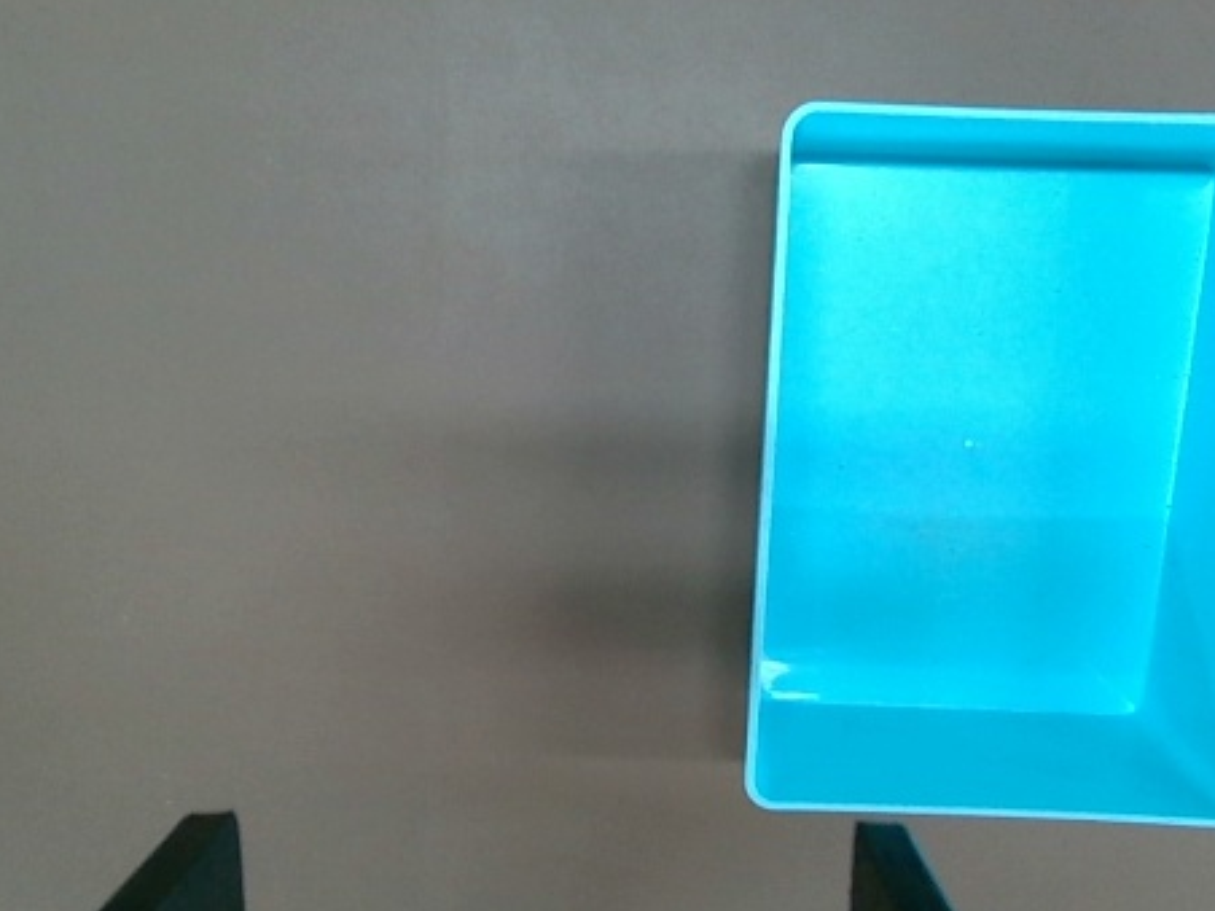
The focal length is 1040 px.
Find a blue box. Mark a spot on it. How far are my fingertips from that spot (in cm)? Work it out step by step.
Where the fingertips would meet: at (556, 847), depth ≈ 16.4 cm
Blue box: at (1057, 323), depth ≈ 54.4 cm
Ahead = object depth - fingertip depth = 54.4 - 16.4 = 38.0 cm
Right of the fingertips ≈ 23.8 cm
Down from the fingertips ≈ -13.6 cm
Total distance = sqrt(ahead^2 + right^2 + down^2) = sqrt(38.0^2 + 23.8^2 + (-13.6)^2) = 46.9 cm
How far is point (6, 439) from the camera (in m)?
0.572
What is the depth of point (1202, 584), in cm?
53.2
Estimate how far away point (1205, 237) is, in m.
0.534
